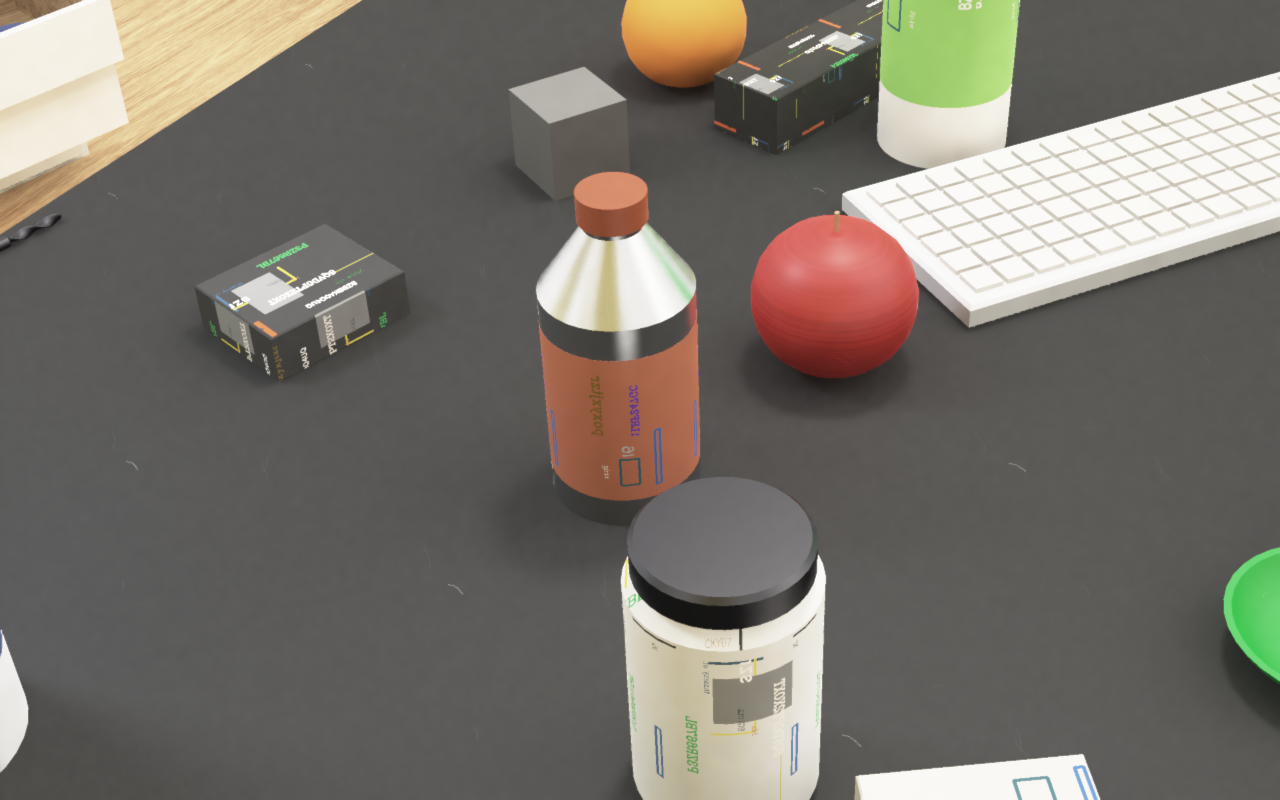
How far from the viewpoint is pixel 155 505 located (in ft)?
2.639

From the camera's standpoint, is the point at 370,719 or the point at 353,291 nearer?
the point at 370,719

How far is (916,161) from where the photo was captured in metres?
1.019

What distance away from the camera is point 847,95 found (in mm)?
1064

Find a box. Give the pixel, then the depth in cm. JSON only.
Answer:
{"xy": [803, 79], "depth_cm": 103.2}

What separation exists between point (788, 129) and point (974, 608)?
395 mm

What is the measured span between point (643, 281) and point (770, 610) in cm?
19.1

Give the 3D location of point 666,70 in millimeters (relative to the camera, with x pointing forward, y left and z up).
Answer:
(1079, -16, 203)

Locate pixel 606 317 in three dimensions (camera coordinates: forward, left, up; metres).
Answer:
(0.716, 0.014, 0.034)

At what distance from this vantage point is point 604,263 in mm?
715

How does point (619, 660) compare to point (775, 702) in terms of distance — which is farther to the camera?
point (619, 660)

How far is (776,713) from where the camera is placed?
0.600 meters

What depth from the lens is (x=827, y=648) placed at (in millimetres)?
716

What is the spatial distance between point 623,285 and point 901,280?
0.556 ft

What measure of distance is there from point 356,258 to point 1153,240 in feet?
1.374

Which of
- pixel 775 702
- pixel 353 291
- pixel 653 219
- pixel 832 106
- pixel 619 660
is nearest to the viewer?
pixel 775 702

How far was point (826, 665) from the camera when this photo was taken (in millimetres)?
708

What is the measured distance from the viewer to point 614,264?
71.5 cm
